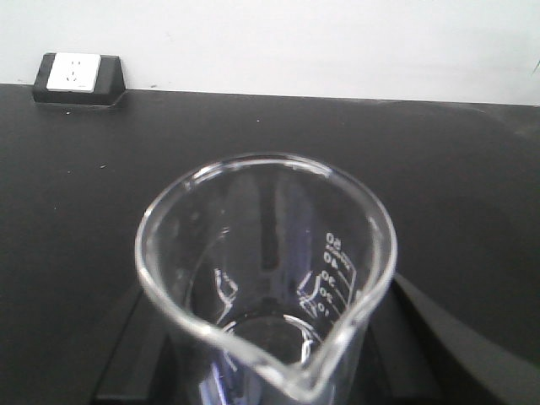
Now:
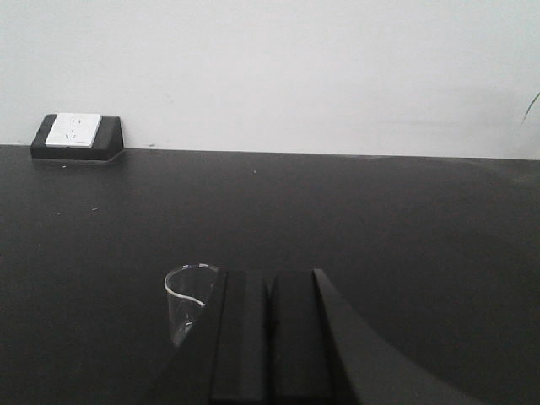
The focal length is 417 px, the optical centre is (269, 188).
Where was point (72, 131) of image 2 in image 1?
[73, 73]
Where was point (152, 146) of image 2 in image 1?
[153, 87]
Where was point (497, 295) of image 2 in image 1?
[479, 266]
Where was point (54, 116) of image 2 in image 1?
[53, 55]
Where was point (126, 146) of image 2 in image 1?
[127, 87]
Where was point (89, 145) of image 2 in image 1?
[91, 89]
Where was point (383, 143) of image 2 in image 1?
[389, 87]
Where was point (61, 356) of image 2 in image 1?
[86, 326]
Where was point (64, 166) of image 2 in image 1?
[68, 112]
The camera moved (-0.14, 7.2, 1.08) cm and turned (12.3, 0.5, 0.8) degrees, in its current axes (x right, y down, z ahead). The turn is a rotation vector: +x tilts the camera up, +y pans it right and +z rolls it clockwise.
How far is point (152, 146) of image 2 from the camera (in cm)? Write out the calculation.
In image 1: (153, 87)
Lens distortion: small
Without the rotation = (153, 87) rotated by (-12.3, -0.5, -0.8) degrees = (152, 180)
Shift in y = 180 - 146 = 34 px
Pixels from centre = 180 - 188 = -8 px
Depth = (focal length * move down - pixels from centre * move ahead) / shift = (417 * 7.2 - (-8) * 1.08) / 34 = (3002.4 - (-8.64)) / 34 = 3011.04 / 34 = 88.6 cm
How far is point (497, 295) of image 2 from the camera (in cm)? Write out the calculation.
In image 1: (479, 266)
Lens distortion: small
Without the rotation = (479, 266) rotated by (-12.3, -0.5, -0.8) degrees = (490, 360)
Shift in y = 360 - 295 = 65 px
Pixels from centre = 360 - 188 = 172 px
Depth = (focal length * move down - pixels from centre * move ahead) / shift = (417 * 7.2 - 172 * 1.08) / 65 = (3002.4 - 185.76) / 65 = 2816.64 / 65 = 43.3 cm
